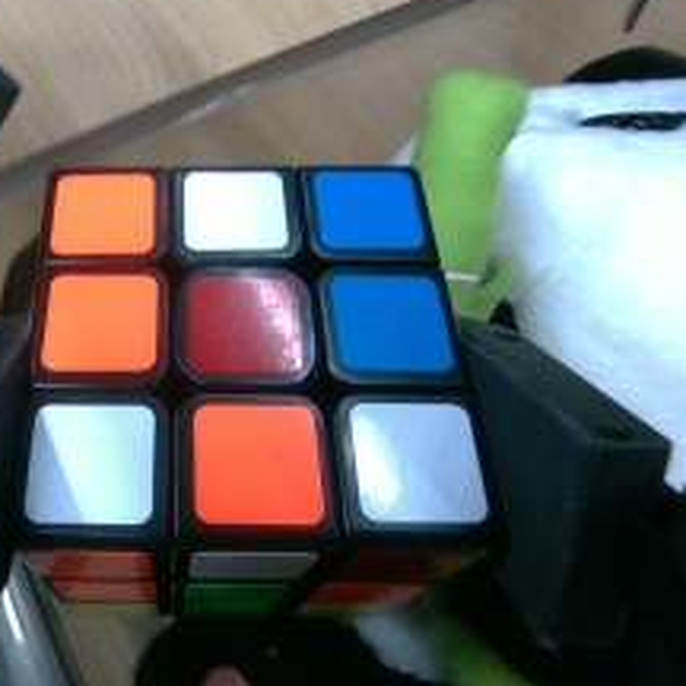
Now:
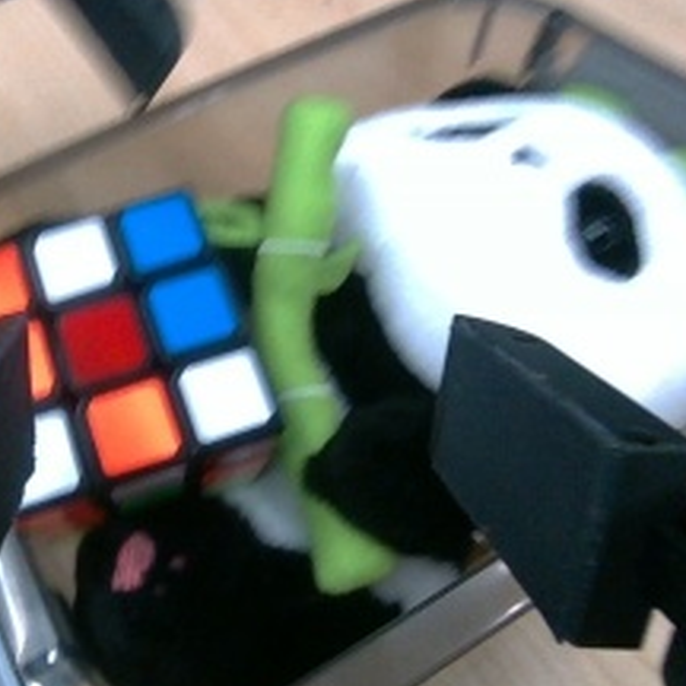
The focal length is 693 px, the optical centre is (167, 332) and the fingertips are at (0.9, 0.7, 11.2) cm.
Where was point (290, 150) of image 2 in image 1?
[443, 141]
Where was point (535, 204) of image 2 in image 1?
out of view
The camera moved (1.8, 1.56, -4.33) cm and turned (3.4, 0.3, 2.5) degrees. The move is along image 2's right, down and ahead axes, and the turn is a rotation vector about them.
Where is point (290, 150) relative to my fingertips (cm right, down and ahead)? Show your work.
Match in image 1: (443, 141)
Lens distortion: small
Corrected for the turn = (443, 141) rotated by (-3.4, -0.3, -2.5) degrees = (427, 173)
Disparity in x = 427 - 290 = 137 px
Pixels from centre = 427 - 167 = 260 px
Depth = (focal length × move right - pixels from centre × move ahead) / disparity = (693 × 1.8 - 260 × (-4.33)) / 137 = (1247.4 - (-1125.8)) / 137 = 2373.2 / 137 = 17.3 cm
Right of the camera = (x - centre x) × depth / focal length = (290 - 167) × 17.3 / 693 = 3.1 cm
Down from the camera = (y - centre y) × depth / focal length = (150 - 332) × 17.3 / 693 = -4.5 cm
From the fingertips = (right, down, depth) - fingertips = (3.1, -4.5, 17.3) - (0.9, 0.7, 11.2) = (2.2, -5.2, 6.1) cm
Between the fingers? no
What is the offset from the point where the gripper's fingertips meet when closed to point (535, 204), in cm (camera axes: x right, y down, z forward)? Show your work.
Match in image 1: out of view, so can't triangulate
Depth ≈ 17.5 cm
Right of the camera = (x - centre x) × depth / focal length = (535 - 167) × 17.5 / 693 = 9.3 cm
Down from the camera = (y - centre y) × depth / focal length = (204 - 332) × 17.5 / 693 = -3.2 cm
From the fingertips = (right, down, depth) - fingertips = (9.3, -3.2, 17.5) - (0.9, 0.7, 11.2) = (8.4, -3.9, 6.3) cm
Between the fingers? no
